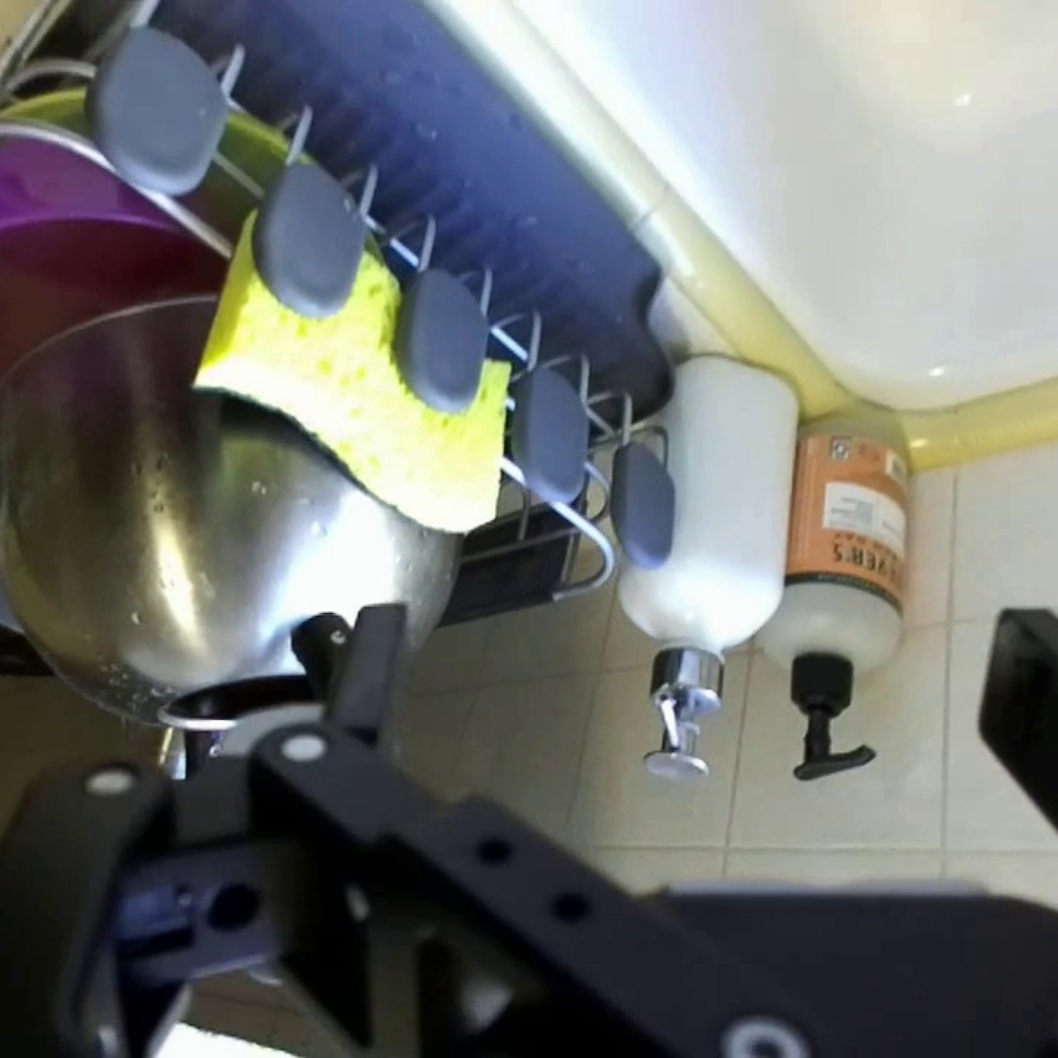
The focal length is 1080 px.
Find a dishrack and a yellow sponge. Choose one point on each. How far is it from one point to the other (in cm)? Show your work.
Dishrack: pixel (159, 109), depth: about 35.4 cm
Yellow sponge: pixel (366, 391), depth: about 36.2 cm
Gap in the image plane: about 11.3 cm
Depth gap = 36.2 - 35.4 = 0.8 cm
Total distance = sqrt(gap in the image plane^2 + depth gap^2) = sqrt(11.3^2 + 0.8^2) = 11.3 cm
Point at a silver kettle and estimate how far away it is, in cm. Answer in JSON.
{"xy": [190, 498], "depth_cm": 37.5}
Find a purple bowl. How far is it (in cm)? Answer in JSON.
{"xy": [41, 249], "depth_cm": 40.0}
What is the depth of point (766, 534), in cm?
49.0
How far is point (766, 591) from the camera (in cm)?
48.0
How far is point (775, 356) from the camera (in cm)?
53.3
